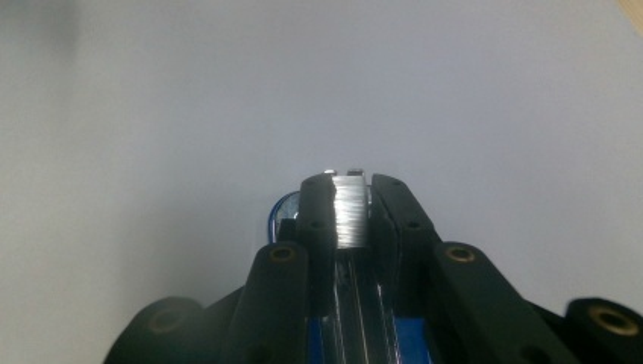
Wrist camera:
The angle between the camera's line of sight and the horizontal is 66°.
